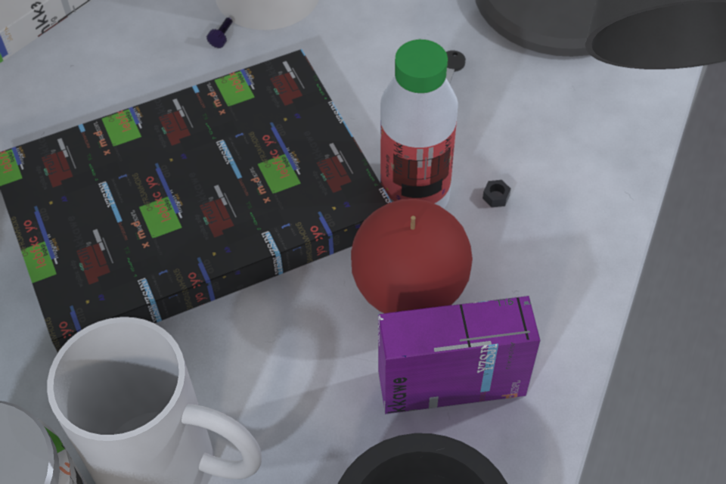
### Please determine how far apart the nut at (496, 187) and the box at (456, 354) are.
0.172m

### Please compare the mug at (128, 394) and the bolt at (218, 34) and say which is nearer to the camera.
The mug

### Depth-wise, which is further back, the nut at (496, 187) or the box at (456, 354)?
The nut

